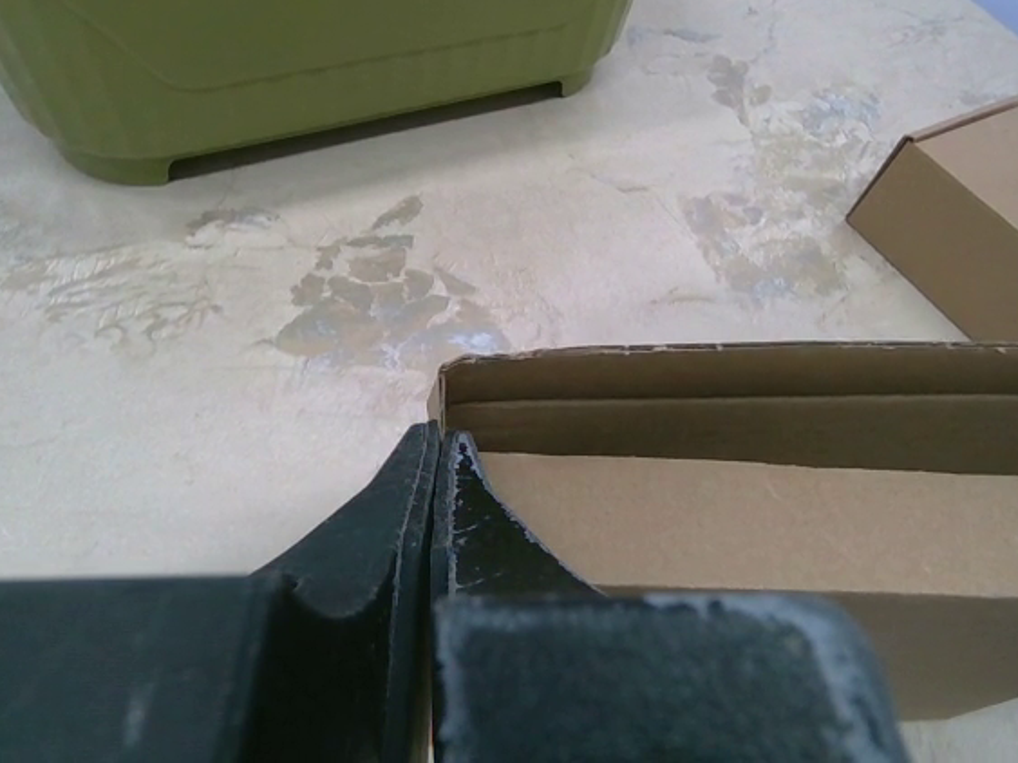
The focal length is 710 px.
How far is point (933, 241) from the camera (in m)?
0.365
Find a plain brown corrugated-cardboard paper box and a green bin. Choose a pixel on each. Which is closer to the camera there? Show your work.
Plain brown corrugated-cardboard paper box: at (953, 210), depth ~ 35.1 cm
Green bin: at (158, 29), depth ~ 28.3 cm
Depths: 28.3 < 35.1
Answer: green bin
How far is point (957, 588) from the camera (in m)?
0.149
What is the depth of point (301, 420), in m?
0.295
